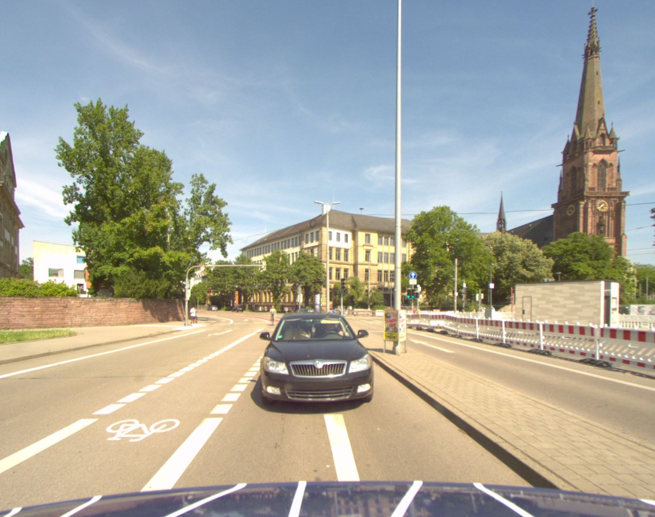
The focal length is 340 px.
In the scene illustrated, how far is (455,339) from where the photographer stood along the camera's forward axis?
17656mm

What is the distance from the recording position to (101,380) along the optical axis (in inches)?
297

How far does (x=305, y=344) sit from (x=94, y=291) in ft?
197

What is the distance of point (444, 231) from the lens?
65.9 metres

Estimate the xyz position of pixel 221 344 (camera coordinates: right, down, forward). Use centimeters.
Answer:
(-489, 393, 1491)

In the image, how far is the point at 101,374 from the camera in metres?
8.15

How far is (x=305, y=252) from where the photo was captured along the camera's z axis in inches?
2772

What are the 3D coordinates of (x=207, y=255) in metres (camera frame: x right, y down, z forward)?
(-12.41, -0.20, 34.50)

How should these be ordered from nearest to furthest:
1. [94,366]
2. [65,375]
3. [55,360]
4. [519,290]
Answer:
[65,375] → [94,366] → [55,360] → [519,290]

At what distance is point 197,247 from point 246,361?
26904 millimetres

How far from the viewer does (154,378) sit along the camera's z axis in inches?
306

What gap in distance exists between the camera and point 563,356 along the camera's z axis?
11.0 metres

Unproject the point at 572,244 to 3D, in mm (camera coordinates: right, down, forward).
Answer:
(54461, -2455, 82086)

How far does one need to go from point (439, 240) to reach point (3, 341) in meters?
67.1

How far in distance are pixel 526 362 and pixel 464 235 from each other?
56941 mm

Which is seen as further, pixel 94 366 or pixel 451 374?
pixel 94 366

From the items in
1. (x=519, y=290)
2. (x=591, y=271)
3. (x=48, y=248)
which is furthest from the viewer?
(x=591, y=271)

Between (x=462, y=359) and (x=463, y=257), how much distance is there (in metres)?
61.1

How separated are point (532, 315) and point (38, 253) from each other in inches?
3480

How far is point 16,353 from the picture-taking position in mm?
11065

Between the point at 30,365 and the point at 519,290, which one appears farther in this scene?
the point at 519,290

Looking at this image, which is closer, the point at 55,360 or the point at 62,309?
the point at 55,360

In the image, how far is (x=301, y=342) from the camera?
20.7 feet
